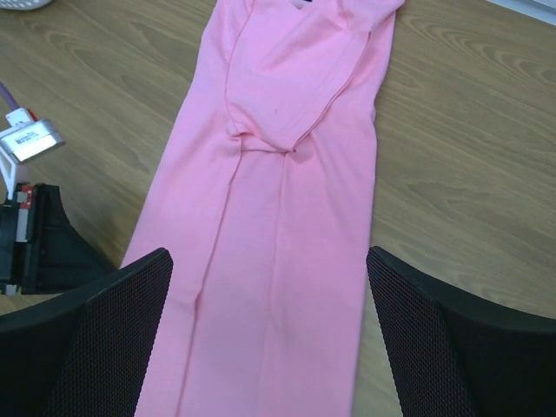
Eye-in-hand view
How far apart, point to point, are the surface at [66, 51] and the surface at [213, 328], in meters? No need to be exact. 0.43m.
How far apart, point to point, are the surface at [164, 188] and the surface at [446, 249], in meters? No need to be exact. 0.30m.
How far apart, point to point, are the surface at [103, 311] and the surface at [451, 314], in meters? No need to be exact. 0.09m.
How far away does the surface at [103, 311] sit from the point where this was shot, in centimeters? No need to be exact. 9cm.
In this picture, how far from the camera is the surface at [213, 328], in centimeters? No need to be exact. 34cm.
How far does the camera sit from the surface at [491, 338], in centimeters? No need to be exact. 6cm.
